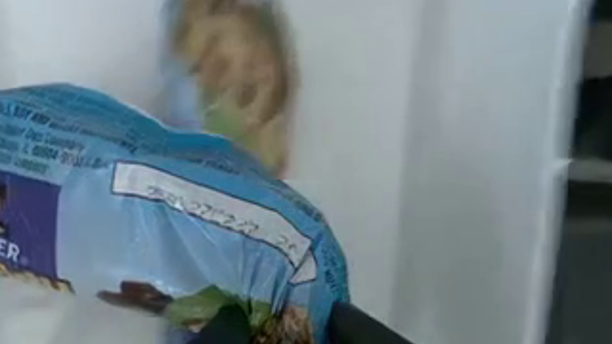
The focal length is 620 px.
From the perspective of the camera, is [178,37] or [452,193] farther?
[452,193]

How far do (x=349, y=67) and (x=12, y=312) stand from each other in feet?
0.352

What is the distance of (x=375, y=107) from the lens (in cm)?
16.7

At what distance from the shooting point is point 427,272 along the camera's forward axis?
6.32 inches

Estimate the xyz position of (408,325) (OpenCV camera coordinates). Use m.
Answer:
(0.026, 0.040, 0.164)

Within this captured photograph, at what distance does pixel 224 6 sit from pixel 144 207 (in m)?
0.055

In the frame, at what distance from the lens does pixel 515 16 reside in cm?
15.0

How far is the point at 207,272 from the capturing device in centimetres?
9.7

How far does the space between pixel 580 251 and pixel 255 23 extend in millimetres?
82

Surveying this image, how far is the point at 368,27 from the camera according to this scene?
0.166 metres

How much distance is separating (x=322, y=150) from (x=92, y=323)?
75mm

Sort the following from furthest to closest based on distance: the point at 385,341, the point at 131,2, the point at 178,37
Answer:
the point at 131,2 → the point at 178,37 → the point at 385,341

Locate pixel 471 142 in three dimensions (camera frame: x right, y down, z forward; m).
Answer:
(0.038, -0.007, 0.155)

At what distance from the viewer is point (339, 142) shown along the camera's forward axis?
16.5 centimetres

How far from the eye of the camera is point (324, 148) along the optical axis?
0.164 metres

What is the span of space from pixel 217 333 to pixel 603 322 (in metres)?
0.089

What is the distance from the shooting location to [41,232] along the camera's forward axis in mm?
97

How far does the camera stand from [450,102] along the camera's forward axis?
0.160 meters

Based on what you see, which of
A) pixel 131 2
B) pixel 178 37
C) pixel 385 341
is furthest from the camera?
pixel 131 2

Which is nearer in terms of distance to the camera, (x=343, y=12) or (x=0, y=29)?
(x=0, y=29)

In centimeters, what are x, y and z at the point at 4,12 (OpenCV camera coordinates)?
(-7.3, -3.9, 14.4)

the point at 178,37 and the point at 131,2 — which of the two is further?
the point at 131,2

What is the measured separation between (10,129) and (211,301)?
1.77 inches
